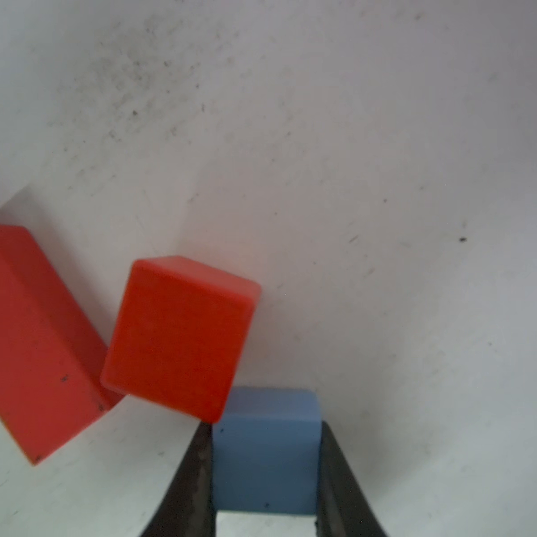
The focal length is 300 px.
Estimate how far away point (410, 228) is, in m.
0.093
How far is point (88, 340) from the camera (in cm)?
9.2
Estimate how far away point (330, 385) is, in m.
0.097
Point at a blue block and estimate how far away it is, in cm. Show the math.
Location: (265, 418)
Opposite edges: (212, 448), (319, 453)
Apparent size = sqrt((319 - 212)**2 + (453 - 448)**2) = 107 px
Actual size ~ 2.8 cm
Distance = focal length * actual size / apparent size = 300 * 2.8 / 107 = 7.9 cm
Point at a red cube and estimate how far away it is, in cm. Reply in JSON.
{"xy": [183, 335], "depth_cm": 7.3}
